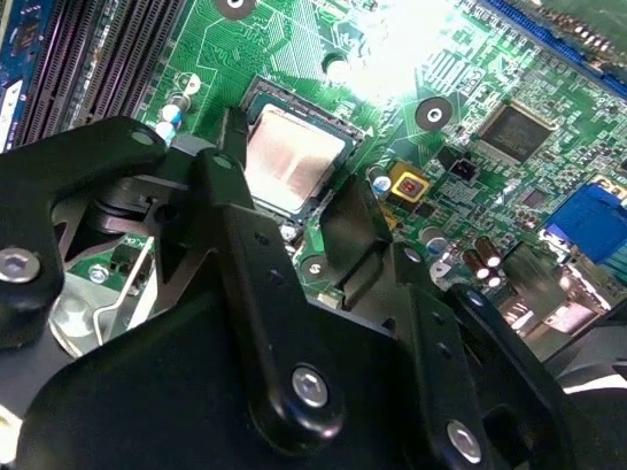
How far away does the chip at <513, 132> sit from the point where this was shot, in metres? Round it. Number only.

0.15

